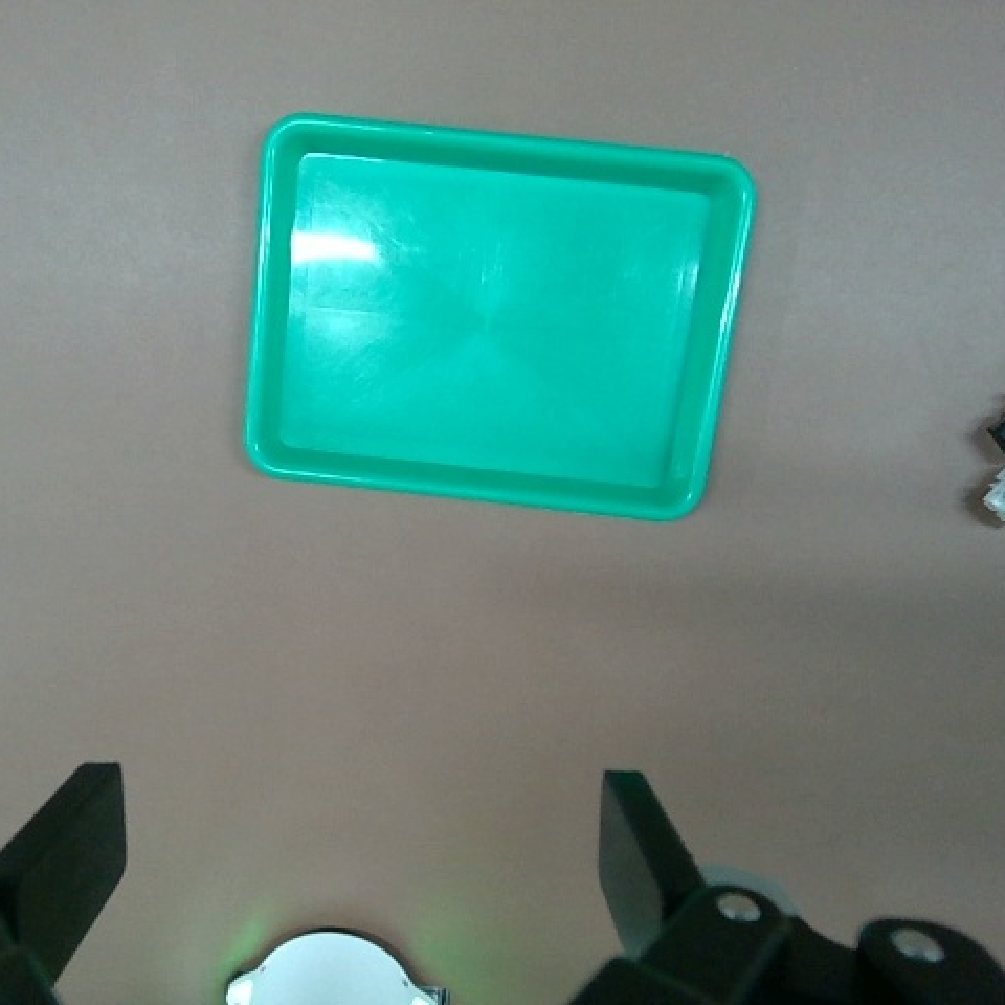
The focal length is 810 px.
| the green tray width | 33.9 cm |
